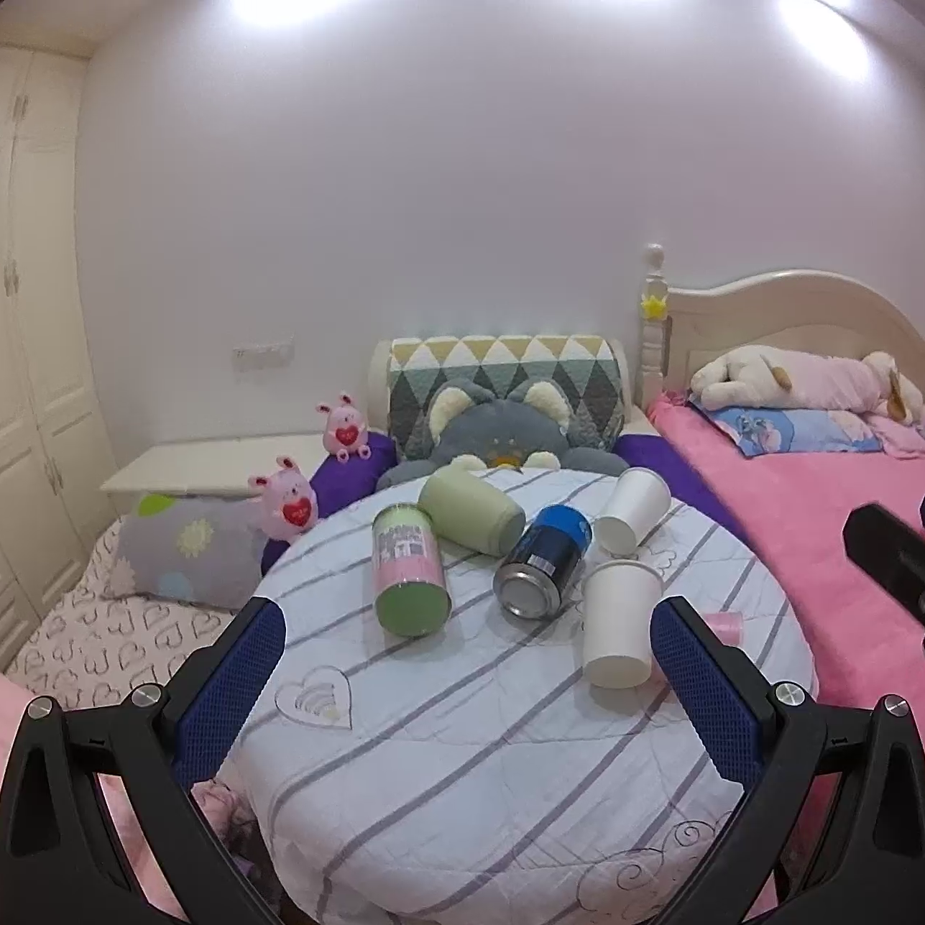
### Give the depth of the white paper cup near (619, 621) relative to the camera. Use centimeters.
The white paper cup near (619, 621) sits about 30.9 cm away.

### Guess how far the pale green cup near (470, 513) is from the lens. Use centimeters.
47.2 cm, roughly.

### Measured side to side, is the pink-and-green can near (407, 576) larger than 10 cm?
No

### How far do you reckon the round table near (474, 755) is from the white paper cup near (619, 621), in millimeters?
I'd say 146 mm.

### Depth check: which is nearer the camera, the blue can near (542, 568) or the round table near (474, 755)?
The round table, it seems.

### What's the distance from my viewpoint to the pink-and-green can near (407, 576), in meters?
Maybe 0.361 m.

